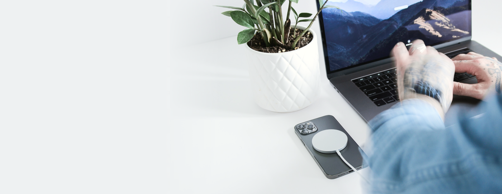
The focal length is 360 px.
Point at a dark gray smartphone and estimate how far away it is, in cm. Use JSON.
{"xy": [330, 159], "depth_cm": 54.9}
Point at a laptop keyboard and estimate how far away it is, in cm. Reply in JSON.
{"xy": [389, 81], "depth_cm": 66.7}
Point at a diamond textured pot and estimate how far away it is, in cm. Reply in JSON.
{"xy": [285, 77], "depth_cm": 60.9}
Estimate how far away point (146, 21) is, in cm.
85.0
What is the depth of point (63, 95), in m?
0.617
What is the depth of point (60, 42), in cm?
62.8
